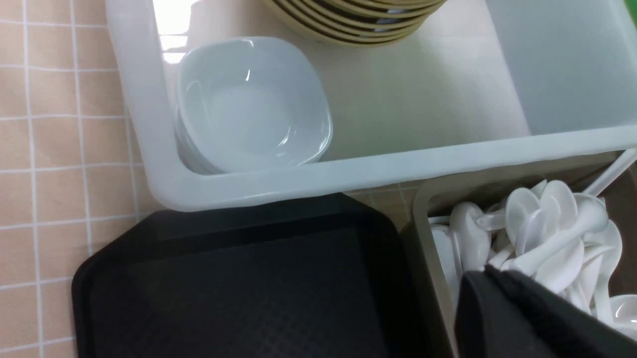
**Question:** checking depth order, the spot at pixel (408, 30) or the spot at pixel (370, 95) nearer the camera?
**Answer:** The spot at pixel (408, 30).

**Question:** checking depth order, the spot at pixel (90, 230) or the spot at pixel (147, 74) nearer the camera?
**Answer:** The spot at pixel (147, 74).

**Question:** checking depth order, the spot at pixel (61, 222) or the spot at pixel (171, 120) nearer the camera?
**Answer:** The spot at pixel (171, 120).

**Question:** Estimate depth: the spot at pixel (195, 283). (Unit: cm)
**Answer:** 39.9 cm.

